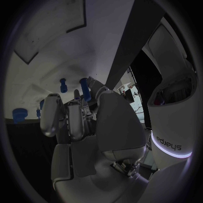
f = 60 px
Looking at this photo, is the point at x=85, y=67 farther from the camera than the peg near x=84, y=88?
no
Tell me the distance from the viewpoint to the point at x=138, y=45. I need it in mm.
102 mm.
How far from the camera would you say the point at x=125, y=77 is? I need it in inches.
About 60.1 in.
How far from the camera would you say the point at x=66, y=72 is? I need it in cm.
Roughly 8.6 cm.
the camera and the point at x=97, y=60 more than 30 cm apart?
no
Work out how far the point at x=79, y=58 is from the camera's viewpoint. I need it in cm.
7.7 cm.
